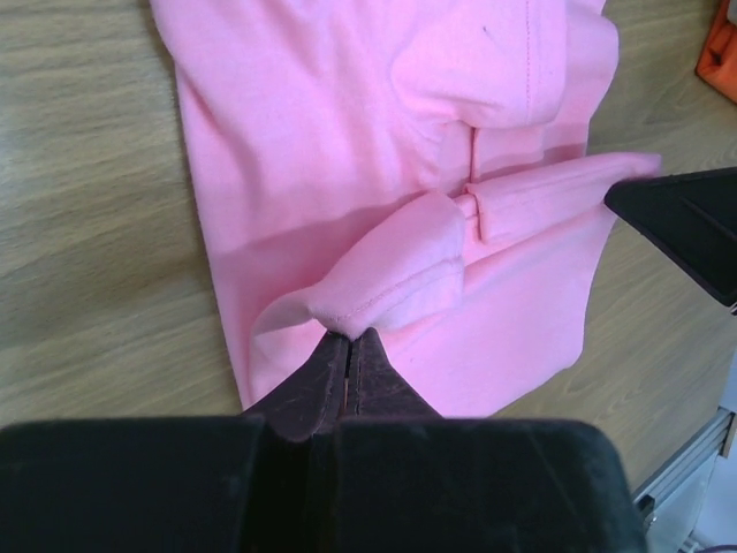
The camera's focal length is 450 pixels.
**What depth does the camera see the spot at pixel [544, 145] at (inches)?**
It's roughly 9 in from the lens.

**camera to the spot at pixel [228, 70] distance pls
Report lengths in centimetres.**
Maybe 15 cm.

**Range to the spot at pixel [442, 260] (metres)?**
Its depth is about 0.18 m.

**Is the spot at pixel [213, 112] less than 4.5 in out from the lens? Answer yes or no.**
no

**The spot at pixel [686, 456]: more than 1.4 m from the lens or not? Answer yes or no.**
no

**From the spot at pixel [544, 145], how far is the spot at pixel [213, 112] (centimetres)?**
~17 cm

